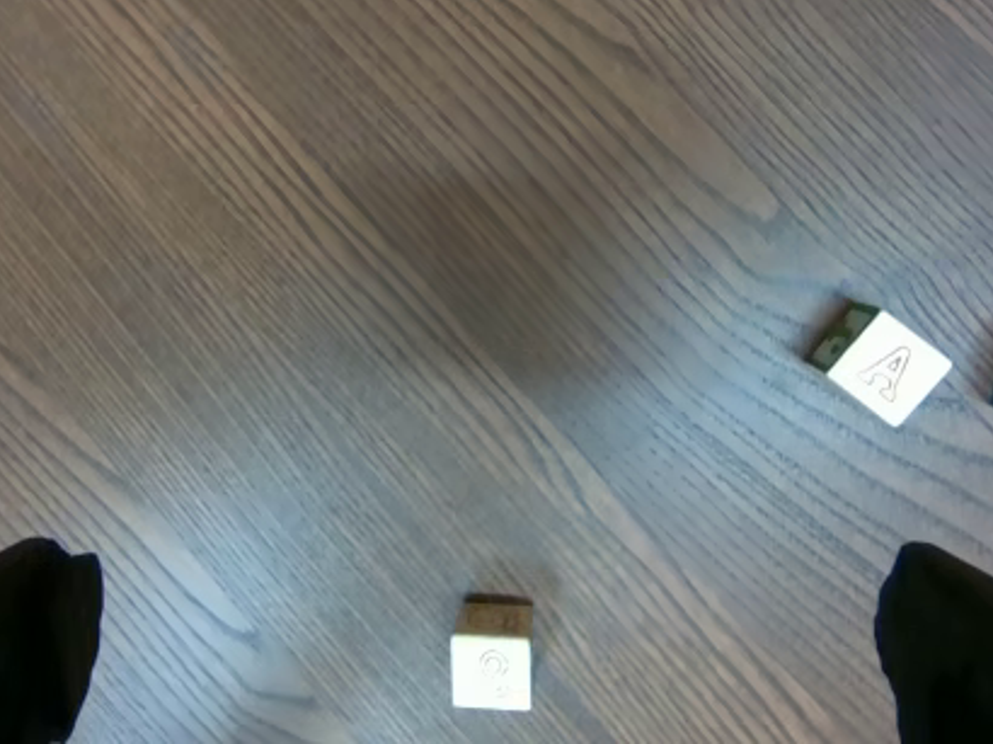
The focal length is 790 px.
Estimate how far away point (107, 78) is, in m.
0.34
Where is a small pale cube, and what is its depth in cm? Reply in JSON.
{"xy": [490, 643], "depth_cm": 30.3}
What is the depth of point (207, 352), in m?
0.34
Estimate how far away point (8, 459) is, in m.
0.36
